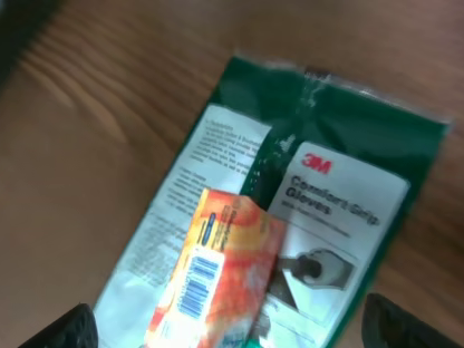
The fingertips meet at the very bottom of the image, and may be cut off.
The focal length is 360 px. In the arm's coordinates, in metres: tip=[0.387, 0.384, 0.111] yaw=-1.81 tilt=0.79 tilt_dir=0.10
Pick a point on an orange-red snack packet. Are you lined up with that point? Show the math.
Orange-red snack packet: at (208, 308)
Where the gripper would land if lowered straight down: (282, 323)
Offset right in the picture ≈ -0.023 m
Offset up in the picture ≈ 0.007 m
Picture right, in the arm's axes = (cos(yaw), sin(yaw)) = (cos(-1.81), sin(-1.81)) = (-0.237, -0.972)
Picture up, in the arm's axes = (-sin(yaw), cos(yaw)) = (0.972, -0.237)
Move = offset right · picture right + offset up · picture up = -0.023 · (-0.237, -0.972) + 0.007 · (0.972, -0.237) = (0.012, 0.021) m
Target = tip + move = (0.387, 0.384) + (0.012, 0.021) = (0.399, 0.405) m
Length of the move = √(0.012² + 0.021²) = 0.024 m
Lined up (within 0.02 m)? 0.024 ≥ 0.02, so no
